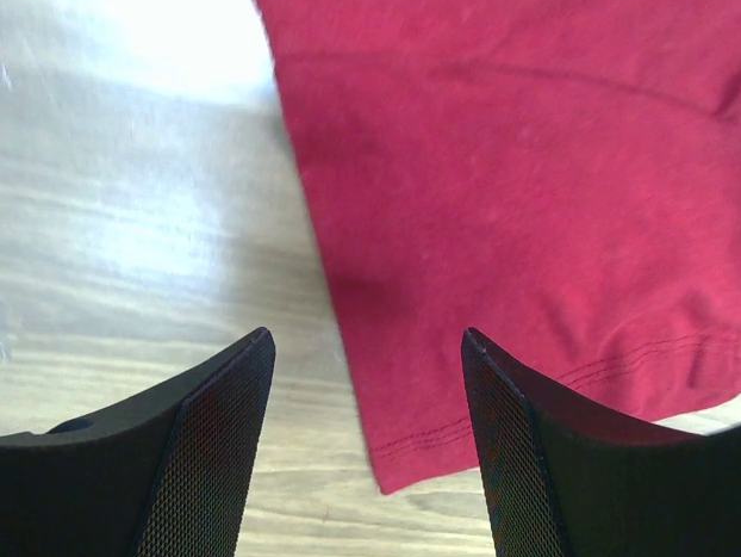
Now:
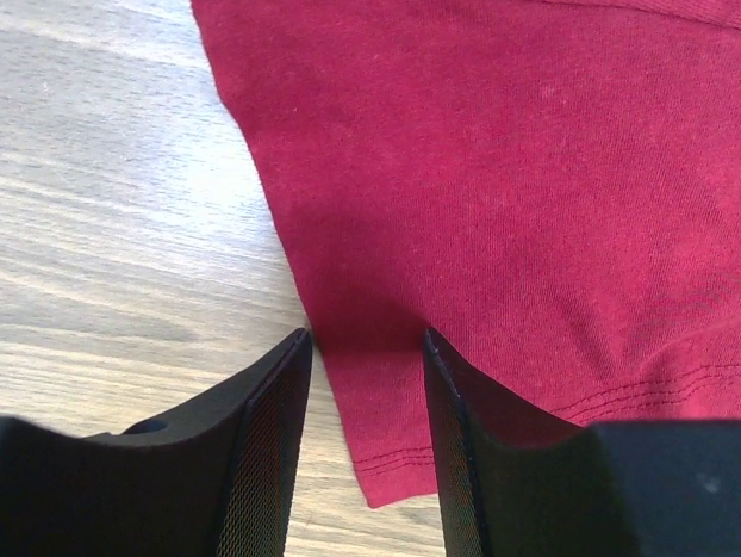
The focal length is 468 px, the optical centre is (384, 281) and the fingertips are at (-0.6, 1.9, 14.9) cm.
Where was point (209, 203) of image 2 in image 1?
[262, 220]
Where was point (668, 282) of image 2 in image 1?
[616, 275]
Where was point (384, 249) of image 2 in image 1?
[401, 256]
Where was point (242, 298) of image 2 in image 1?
[281, 302]
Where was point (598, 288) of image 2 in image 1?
[566, 282]
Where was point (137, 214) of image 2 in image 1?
[197, 231]
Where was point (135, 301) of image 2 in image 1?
[184, 308]
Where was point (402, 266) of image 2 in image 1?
[415, 269]
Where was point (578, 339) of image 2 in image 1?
[552, 325]
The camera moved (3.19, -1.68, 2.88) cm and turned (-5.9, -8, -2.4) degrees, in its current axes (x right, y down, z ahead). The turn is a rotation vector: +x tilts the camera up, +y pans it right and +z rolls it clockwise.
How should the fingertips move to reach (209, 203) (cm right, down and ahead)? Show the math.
In image 1: (262, 220)
Lens distortion: small
With the camera's turn undone = (262, 220) rotated by (5.9, 8, 2.4) degrees = (332, 169)
Parallax in x = 332 - 209 = 123 px
Pixels from centre = 332 - 384 = -52 px
Depth = (focal length * move right - pixels from centre * move ahead) / parallax = (468 * 3.19 - (-52) * 2.88) / 123 = (1492.92 - (-149.76)) / 123 = 1642.68 / 123 = 13.4 cm
Right of the camera = (x - centre x) * depth / focal length = (209 - 384) * 13.4 / 468 = -5.0 cm
Down from the camera = (y - centre y) * depth / focal length = (203 - 281) * 13.4 / 468 = -2.2 cm
Offset = (right, down, depth) - fingertips = (-5.0, -2.2, 13.4) - (-0.6, 1.9, 14.9) = (-4.4, -4.1, -1.5) cm
Is that point where the fingertips would close? no
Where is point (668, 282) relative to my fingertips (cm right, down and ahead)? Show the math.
In image 1: (616, 275)
Lens distortion: small
With the camera's turn undone = (616, 275) rotated by (5.9, 8, 2.4) degrees = (707, 236)
Parallax in y = 236 - 282 = -46 px
Pixels from centre = 236 - 281 = -45 px
Depth = (focal length * move down - pixels from centre * move ahead) / parallax = (468 * (-1.68) - (-45) * 2.88) / (-46) = (-786.24 - (-129.6)) / (-46) = -656.64 / (-46) = 14.3 cm
Right of the camera = (x - centre x) * depth / focal length = (668 - 384) * 14.3 / 468 = 8.7 cm
Down from the camera = (y - centre y) * depth / focal length = (282 - 281) * 14.3 / 468 = 0.0 cm
Offset = (right, down, depth) - fingertips = (8.7, 0.0, 14.3) - (-0.6, 1.9, 14.9) = (9.3, -1.9, -0.6) cm
Is that point where the fingertips would close? no
